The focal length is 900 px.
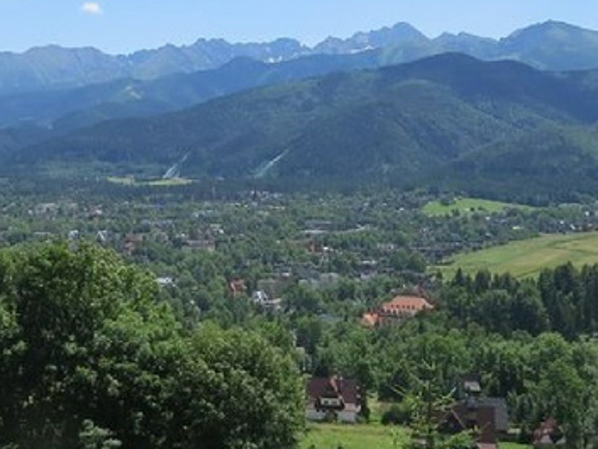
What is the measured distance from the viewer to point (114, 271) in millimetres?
29187

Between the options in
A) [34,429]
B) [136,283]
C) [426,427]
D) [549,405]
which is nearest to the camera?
[426,427]

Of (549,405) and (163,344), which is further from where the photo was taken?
(549,405)

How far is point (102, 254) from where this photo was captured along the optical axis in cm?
2928

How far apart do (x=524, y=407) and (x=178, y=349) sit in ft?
181

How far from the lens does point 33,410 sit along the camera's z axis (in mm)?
26757

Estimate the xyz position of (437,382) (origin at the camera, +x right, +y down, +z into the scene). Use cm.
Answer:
(219, 250, 1463)

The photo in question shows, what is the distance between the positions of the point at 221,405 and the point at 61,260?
696 centimetres

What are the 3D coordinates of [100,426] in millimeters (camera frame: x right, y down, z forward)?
(-6101, 6176, 27459)

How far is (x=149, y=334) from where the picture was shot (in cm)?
2898

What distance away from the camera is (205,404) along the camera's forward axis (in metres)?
28.9

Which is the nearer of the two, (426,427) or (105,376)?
(426,427)

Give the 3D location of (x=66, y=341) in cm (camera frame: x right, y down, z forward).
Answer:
(-709, 357, 2711)

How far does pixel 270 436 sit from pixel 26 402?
27.1 feet

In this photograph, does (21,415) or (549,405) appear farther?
(549,405)

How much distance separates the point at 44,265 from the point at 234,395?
7475 mm

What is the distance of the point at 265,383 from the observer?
31020mm

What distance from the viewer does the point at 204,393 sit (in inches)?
1152

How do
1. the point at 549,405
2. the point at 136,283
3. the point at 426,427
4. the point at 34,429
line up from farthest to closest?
the point at 549,405, the point at 136,283, the point at 34,429, the point at 426,427

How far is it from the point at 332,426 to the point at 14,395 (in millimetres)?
47900

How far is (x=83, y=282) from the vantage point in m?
27.9

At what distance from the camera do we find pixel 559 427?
238 ft

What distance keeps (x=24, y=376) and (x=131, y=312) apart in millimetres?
4126
